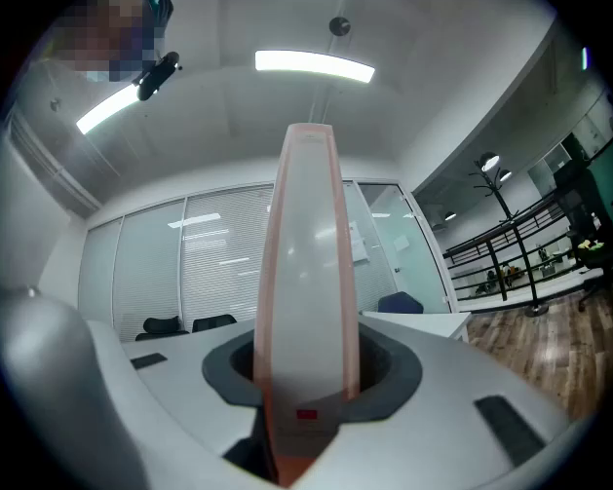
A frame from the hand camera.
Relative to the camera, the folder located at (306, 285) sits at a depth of 75 mm.
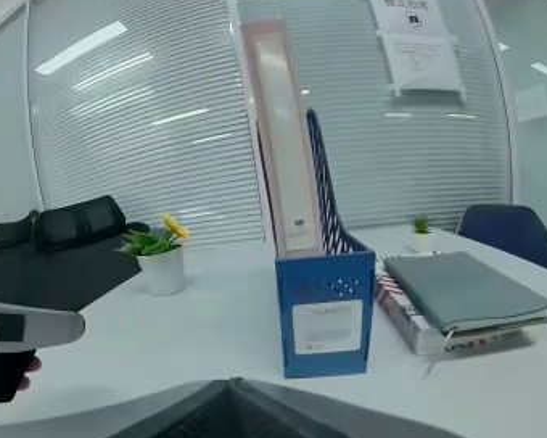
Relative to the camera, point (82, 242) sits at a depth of 718 mm.
